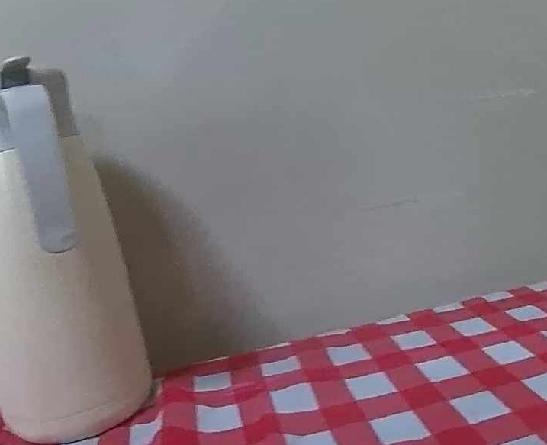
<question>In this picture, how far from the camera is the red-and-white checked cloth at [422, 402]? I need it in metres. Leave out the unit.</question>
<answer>0.340</answer>
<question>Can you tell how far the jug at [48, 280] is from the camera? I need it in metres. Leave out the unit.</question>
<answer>0.345</answer>
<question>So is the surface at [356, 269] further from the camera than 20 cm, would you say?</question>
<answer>yes</answer>
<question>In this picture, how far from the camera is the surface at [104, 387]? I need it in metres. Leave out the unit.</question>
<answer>0.367</answer>
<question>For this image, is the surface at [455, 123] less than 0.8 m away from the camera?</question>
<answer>yes</answer>
